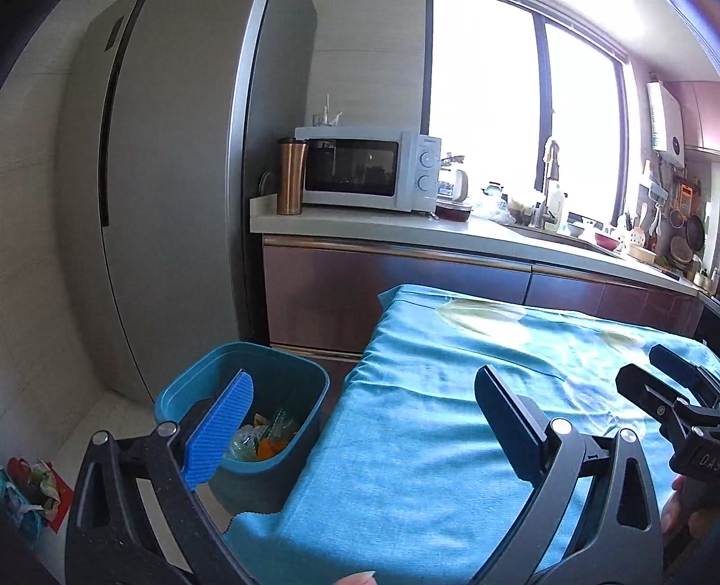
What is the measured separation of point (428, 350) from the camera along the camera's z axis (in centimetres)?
31.6

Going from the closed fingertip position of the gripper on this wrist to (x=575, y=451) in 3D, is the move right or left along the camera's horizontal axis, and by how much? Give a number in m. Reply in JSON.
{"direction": "right", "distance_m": 0.058}

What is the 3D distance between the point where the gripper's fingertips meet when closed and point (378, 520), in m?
0.114

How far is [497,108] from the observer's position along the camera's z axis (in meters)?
1.022

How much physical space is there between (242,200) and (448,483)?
2.180ft

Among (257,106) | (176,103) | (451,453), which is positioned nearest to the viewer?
(451,453)

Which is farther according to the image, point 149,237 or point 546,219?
point 546,219

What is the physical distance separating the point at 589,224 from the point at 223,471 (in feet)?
5.575

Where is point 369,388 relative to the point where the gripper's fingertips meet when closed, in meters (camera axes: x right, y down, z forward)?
(0.007, 0.058, 0.124)

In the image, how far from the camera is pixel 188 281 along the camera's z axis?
1.971 ft

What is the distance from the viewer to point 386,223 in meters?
0.630

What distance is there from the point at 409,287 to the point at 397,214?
355 mm

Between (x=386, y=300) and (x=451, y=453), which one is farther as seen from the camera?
(x=386, y=300)

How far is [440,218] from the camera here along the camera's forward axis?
0.838m

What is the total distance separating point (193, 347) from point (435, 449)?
0.738m

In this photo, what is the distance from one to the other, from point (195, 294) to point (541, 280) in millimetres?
920

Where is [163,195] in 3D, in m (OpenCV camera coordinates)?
(-0.483, -0.233, 0.515)

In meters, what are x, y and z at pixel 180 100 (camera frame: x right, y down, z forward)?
(-0.427, -0.446, 0.423)

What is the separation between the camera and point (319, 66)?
35.18 inches

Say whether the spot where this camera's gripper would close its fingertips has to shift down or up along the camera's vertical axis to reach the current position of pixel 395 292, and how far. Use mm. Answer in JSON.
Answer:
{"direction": "up", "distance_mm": 34}

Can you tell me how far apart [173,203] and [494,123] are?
135.9 cm

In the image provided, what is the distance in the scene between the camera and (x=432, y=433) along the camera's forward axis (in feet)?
0.676

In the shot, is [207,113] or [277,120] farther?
[277,120]

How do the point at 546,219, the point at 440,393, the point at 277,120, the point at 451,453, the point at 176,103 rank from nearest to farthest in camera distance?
the point at 451,453 → the point at 440,393 → the point at 176,103 → the point at 277,120 → the point at 546,219

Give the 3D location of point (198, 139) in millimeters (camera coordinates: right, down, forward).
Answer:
(-364, -337, 466)

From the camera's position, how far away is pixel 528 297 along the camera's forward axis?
2.203 feet

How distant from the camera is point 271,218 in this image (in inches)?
24.63
